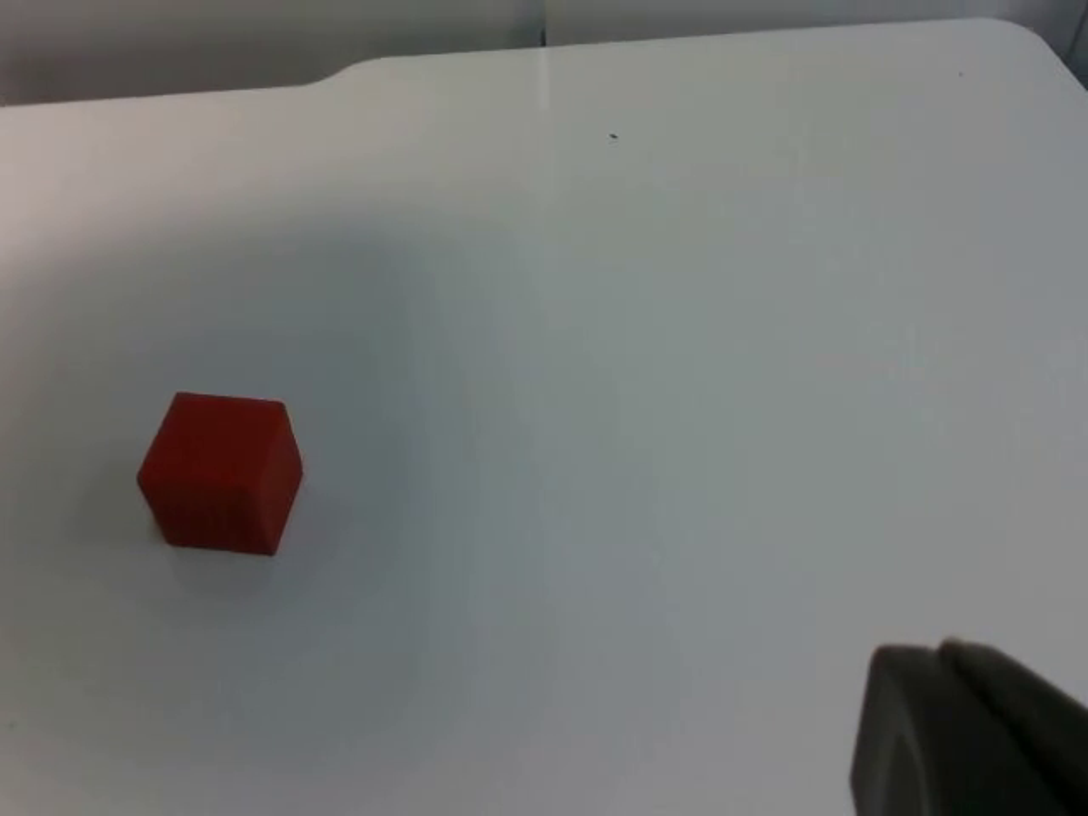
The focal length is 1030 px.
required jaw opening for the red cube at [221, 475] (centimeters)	7
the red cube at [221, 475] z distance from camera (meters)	0.42
